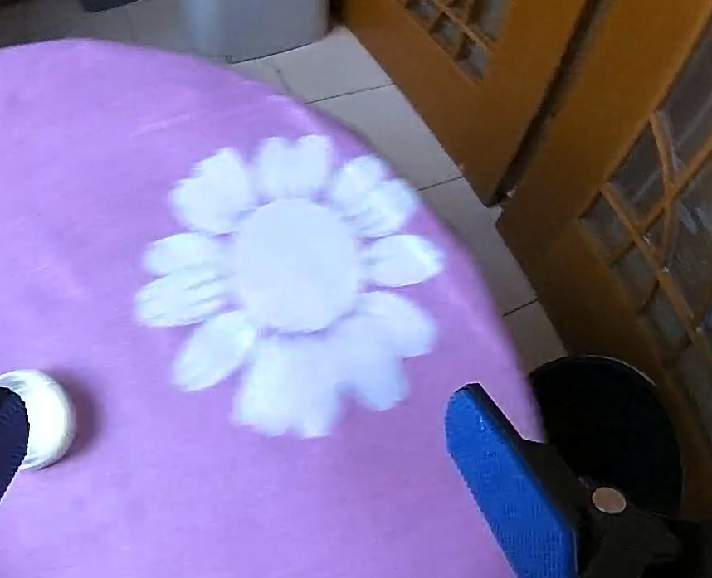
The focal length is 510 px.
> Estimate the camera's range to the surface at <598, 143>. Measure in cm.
67.5 cm
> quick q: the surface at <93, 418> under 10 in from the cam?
Yes
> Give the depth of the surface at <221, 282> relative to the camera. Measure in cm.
20.8 cm
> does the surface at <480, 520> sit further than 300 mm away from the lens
No
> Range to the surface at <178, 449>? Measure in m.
0.176 m
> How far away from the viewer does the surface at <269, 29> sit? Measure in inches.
42.6 in
